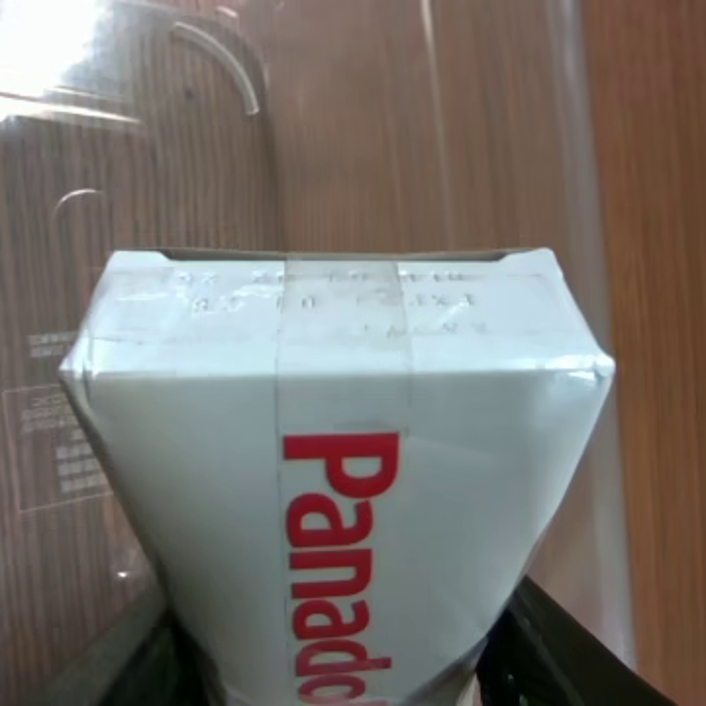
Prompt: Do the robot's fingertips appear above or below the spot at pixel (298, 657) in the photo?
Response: above

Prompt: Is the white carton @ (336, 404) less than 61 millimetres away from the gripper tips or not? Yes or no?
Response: yes

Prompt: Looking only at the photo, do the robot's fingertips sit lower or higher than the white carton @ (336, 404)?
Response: lower

